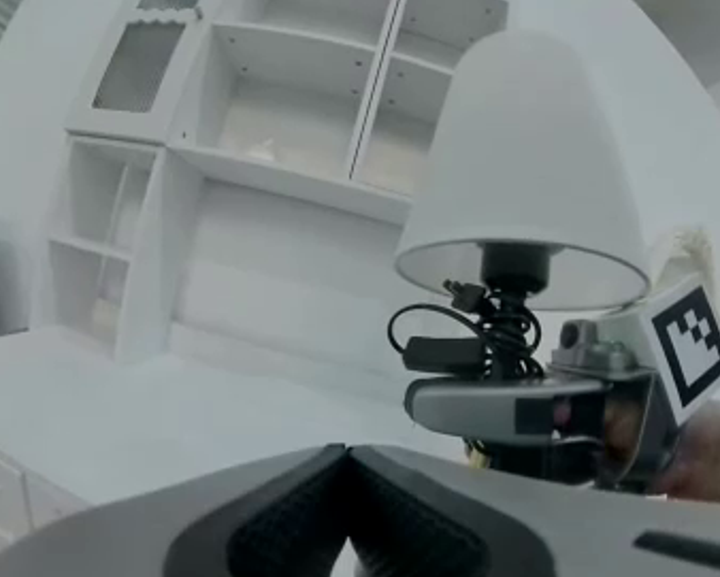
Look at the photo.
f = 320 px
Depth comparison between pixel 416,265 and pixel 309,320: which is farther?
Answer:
pixel 309,320
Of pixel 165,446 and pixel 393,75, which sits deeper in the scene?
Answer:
pixel 393,75
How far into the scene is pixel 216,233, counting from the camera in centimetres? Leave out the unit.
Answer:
86.2
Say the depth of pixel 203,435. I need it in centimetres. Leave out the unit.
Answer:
50.3
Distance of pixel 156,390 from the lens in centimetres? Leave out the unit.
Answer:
59.2
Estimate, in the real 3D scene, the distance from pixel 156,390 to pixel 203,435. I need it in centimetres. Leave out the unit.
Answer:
18.3
